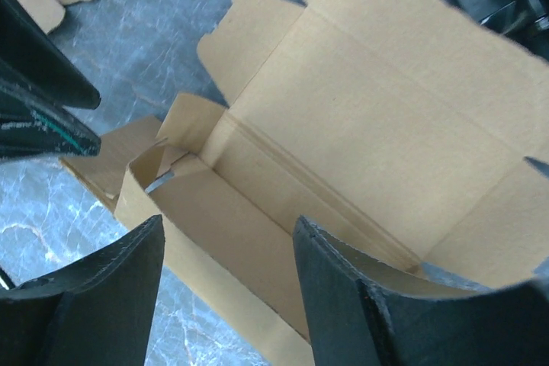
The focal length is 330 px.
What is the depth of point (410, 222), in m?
0.225
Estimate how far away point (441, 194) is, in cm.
21.8
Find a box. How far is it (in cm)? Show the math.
Location: (384, 122)
Opposite edges: (207, 303), (493, 34)
Span in the image = √((493 - 207)² + (303 - 34)²) = 393 px
Physical span ≈ 24.2 cm
Distance from the camera = focal length × physical span / span in the image = 330 × 24.2 / 393 = 20.3 cm
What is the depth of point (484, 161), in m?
0.210
